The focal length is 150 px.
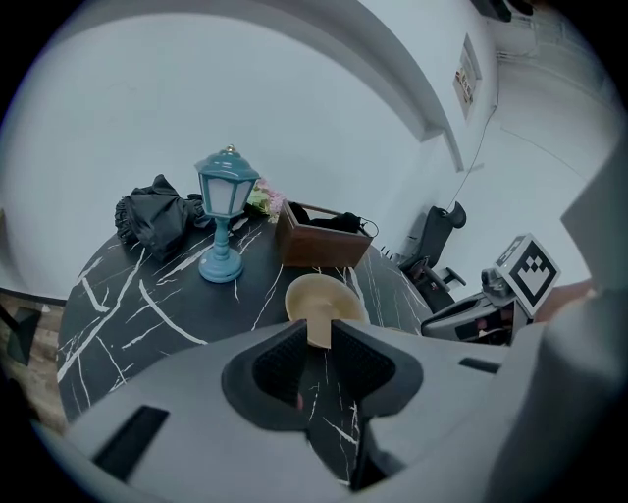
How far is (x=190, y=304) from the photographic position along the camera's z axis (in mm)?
160

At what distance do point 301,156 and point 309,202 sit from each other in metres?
0.203

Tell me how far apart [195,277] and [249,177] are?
0.176m

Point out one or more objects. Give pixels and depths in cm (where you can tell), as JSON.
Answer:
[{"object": "brown box", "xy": [319, 242], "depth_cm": 28.5}, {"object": "blue lantern", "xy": [225, 221], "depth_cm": 18.2}, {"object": "white wall", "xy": [323, 88]}]

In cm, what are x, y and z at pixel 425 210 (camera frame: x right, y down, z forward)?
(92.6, -32.5, 106.4)

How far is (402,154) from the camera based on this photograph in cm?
70.8

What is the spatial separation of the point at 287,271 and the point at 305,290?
0.078m

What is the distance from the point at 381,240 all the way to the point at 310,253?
0.930m

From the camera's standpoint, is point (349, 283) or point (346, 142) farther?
point (346, 142)

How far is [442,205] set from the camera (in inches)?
45.61

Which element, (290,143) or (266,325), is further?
(290,143)

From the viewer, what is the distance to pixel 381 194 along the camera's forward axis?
0.827 m

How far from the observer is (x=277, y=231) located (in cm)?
35.6

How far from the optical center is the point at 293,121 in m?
0.409

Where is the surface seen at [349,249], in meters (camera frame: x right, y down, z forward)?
(0.077, 0.000, 0.330)

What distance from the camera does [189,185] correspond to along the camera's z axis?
0.377 m

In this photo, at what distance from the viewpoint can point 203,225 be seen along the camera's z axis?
276mm
